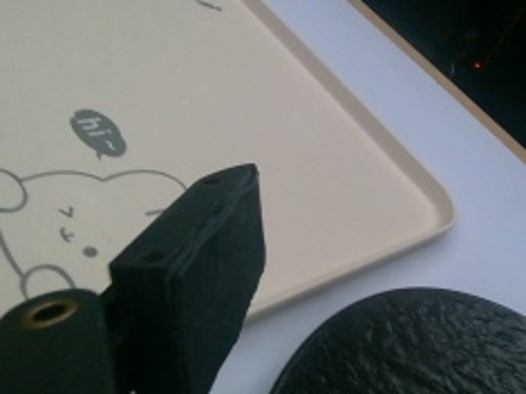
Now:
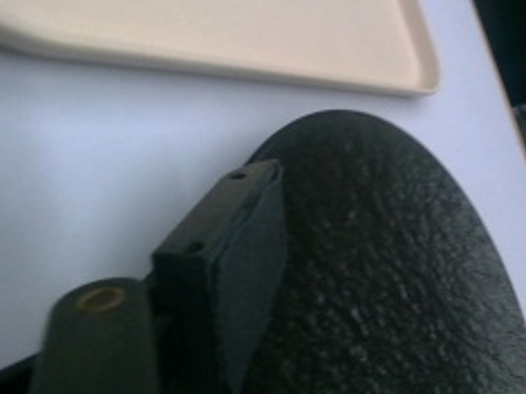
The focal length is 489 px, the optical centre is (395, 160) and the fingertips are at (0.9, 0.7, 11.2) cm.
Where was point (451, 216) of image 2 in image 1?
[514, 344]
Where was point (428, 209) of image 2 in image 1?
[484, 350]
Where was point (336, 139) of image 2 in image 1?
[356, 333]
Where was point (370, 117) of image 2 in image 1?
[386, 293]
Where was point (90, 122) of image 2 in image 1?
out of view
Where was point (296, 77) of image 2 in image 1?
[318, 286]
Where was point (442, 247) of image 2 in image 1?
[514, 380]
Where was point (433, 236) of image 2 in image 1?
[500, 375]
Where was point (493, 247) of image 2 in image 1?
out of view
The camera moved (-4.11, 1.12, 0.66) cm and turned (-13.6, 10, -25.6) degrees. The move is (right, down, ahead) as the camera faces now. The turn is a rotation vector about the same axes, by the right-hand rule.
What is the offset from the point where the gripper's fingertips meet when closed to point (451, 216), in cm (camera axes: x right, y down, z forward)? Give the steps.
In image 1: (514, 344)
Lens distortion: small
With the camera's turn undone = (514, 344) rotated by (13.6, -10, 25.6) degrees = (365, 234)
Shift in x = 365 - 451 = -86 px
Pixels from centre = 365 - 395 = -30 px
Depth = (focal length * move right - pixels from centre * move ahead) / shift = (489 * (-4.11) - (-30) * 0.66) / (-86) = (-2009.79 - (-19.8)) / (-86) = -1989.99 / (-86) = 23.1 cm
Right of the camera = (x - centre x) * depth / focal length = (451 - 395) * 23.1 / 489 = 2.6 cm
Down from the camera = (y - centre y) * depth / focal length = (216 - 160) * 23.1 / 489 = 2.6 cm
From the fingertips = (right, down, depth) - fingertips = (2.6, 2.6, 23.1) - (0.9, 0.7, 11.2) = (1.7, 1.9, 11.9) cm
Would the fingertips close on that exact spot? no
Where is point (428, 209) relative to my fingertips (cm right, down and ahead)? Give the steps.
In image 1: (484, 350)
Lens distortion: small
With the camera's turn undone = (484, 350) rotated by (13.6, -10, 25.6) degrees = (337, 228)
Shift in x = 337 - 428 = -91 px
Pixels from centre = 337 - 395 = -58 px
Depth = (focal length * move right - pixels from centre * move ahead) / shift = (489 * (-4.11) - (-58) * 0.66) / (-91) = (-2009.79 - (-38.28)) / (-91) = -1971.51 / (-91) = 21.7 cm
Right of the camera = (x - centre x) * depth / focal length = (428 - 395) * 21.7 / 489 = 1.5 cm
Down from the camera = (y - centre y) * depth / focal length = (209 - 160) * 21.7 / 489 = 2.2 cm
From the fingertips = (right, down, depth) - fingertips = (1.5, 2.2, 21.7) - (0.9, 0.7, 11.2) = (0.6, 1.5, 10.5) cm
Would the fingertips close on that exact spot? no
